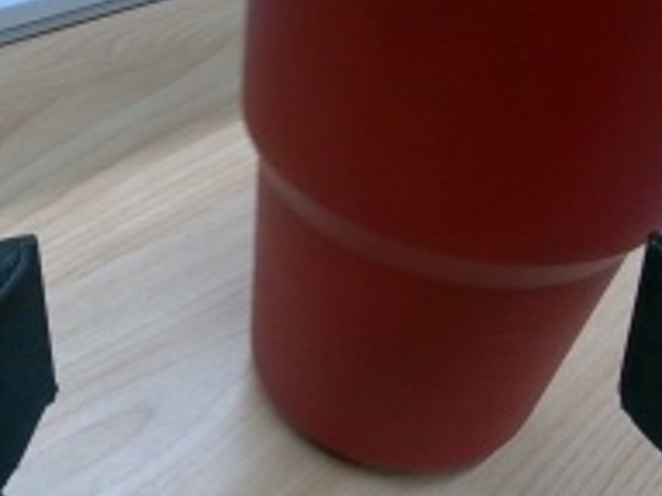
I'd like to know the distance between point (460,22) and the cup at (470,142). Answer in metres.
About 0.017 metres

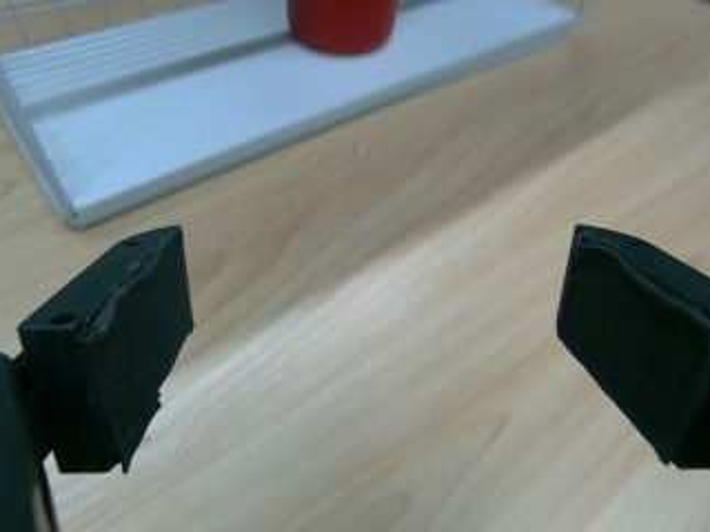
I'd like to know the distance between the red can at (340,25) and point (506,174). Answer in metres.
About 0.151 metres

